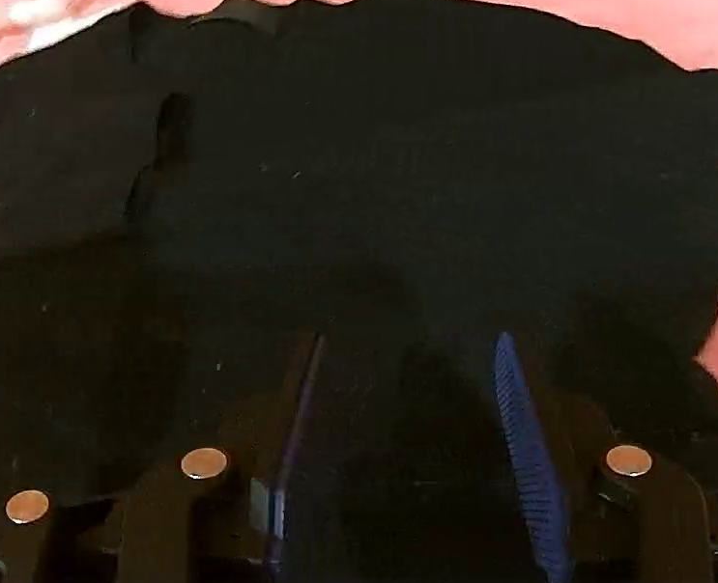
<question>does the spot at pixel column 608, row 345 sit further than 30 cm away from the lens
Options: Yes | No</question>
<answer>No</answer>
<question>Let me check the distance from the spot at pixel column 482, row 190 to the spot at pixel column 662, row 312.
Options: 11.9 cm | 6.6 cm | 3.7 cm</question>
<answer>6.6 cm</answer>
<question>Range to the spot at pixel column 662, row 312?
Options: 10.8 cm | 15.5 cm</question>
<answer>15.5 cm</answer>
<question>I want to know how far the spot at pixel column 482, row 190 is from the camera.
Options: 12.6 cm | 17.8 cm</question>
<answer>17.8 cm</answer>
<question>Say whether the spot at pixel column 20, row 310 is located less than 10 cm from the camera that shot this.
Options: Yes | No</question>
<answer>No</answer>
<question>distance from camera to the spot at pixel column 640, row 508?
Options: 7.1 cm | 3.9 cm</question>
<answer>7.1 cm</answer>
